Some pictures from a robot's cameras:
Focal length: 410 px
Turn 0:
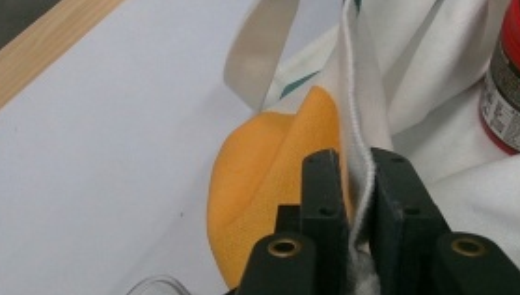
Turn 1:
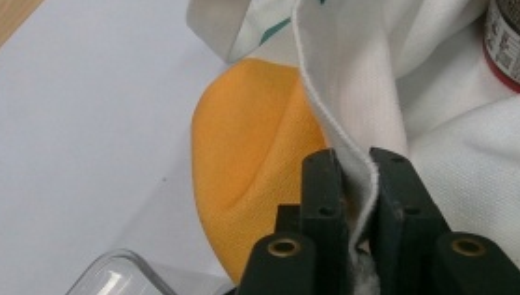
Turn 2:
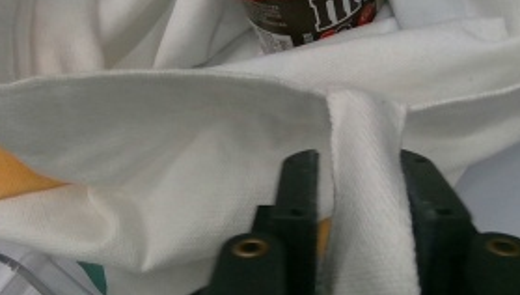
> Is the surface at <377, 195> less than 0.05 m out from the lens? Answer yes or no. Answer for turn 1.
no
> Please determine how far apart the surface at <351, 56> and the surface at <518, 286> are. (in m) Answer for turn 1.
0.086 m
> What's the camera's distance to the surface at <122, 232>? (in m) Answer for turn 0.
0.235 m
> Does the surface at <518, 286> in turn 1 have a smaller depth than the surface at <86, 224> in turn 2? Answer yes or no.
yes
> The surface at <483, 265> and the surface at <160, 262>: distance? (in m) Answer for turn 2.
0.089 m
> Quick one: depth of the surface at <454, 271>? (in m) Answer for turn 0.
0.061 m
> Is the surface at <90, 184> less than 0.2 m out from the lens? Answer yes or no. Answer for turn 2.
yes
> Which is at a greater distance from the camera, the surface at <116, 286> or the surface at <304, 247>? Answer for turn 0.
the surface at <116, 286>
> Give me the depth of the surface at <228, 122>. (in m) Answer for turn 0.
0.251 m
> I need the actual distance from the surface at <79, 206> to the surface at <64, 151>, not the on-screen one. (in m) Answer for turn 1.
0.037 m
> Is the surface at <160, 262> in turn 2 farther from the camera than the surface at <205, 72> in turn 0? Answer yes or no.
no
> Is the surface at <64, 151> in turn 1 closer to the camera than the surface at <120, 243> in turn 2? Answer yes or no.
no
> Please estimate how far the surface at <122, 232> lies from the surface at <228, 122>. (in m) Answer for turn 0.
0.086 m
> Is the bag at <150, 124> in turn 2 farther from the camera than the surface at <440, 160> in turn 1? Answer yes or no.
no
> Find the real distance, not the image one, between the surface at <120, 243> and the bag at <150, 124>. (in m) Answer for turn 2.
0.041 m
